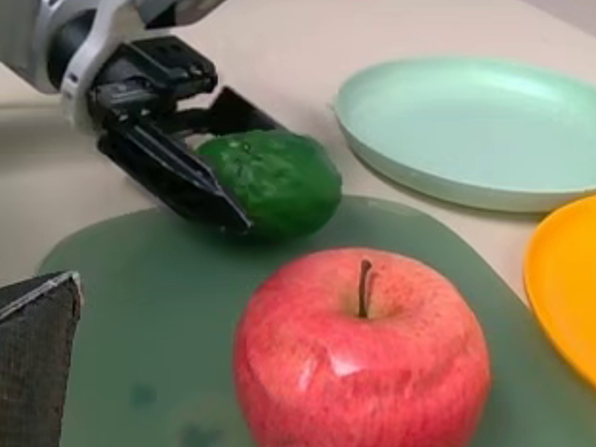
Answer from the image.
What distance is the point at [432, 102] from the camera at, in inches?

21.1 inches

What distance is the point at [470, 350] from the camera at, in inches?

8.9 inches

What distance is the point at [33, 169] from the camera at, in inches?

16.4 inches

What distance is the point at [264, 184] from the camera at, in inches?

13.2 inches

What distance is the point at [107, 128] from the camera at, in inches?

13.8 inches

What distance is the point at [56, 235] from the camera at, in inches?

14.3 inches

